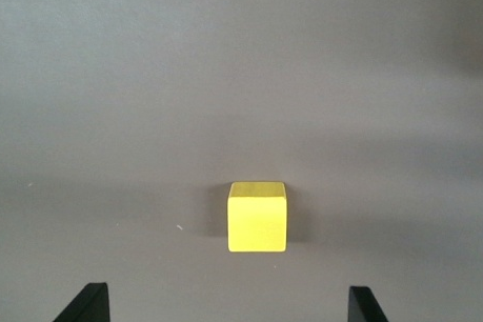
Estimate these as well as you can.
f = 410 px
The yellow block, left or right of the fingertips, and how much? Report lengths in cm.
Right by 1.2 centimeters
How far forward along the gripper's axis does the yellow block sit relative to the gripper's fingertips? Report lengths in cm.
17.9 centimeters
